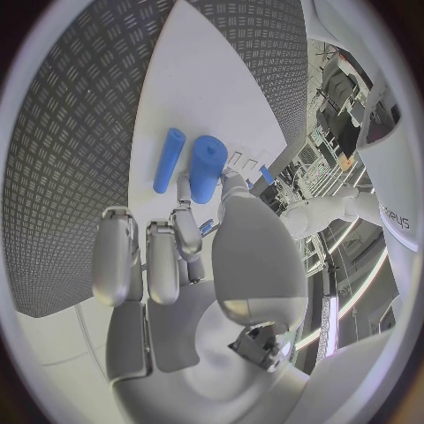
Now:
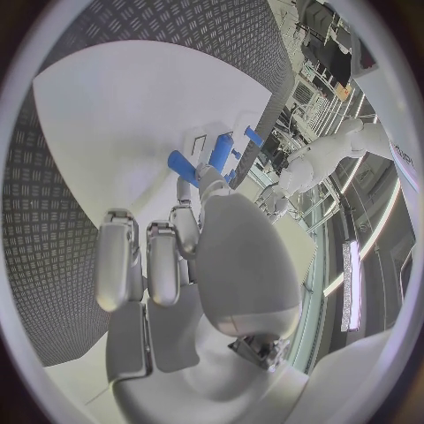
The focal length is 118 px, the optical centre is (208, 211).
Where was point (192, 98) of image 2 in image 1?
[244, 119]
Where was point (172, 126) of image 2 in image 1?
[225, 131]
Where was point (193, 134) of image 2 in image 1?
[234, 147]
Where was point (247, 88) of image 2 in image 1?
[274, 133]
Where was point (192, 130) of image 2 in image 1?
[233, 144]
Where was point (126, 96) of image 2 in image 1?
[216, 85]
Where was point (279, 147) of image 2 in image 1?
[277, 197]
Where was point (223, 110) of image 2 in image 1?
[255, 142]
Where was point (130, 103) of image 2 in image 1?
[215, 92]
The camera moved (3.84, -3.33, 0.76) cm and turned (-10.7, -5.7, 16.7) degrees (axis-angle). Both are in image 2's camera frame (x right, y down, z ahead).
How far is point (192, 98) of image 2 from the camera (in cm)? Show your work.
Match in image 1: (244, 119)
Lens distortion: too large to triangulate
Depth by eye ≈ 9.0 cm
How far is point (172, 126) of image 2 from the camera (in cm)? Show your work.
Match in image 1: (225, 131)
Lens distortion: too large to triangulate
Depth by eye ≈ 9.5 cm
